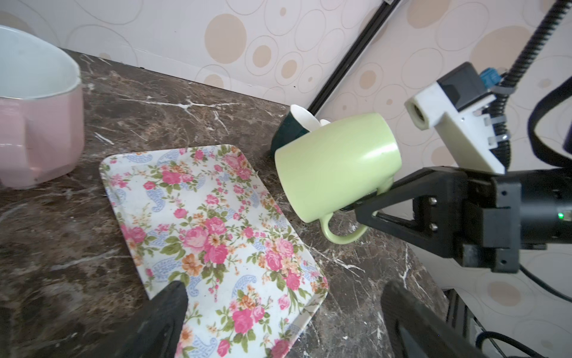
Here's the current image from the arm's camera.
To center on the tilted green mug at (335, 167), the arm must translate right.
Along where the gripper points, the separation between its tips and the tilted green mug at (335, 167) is 4.1in.
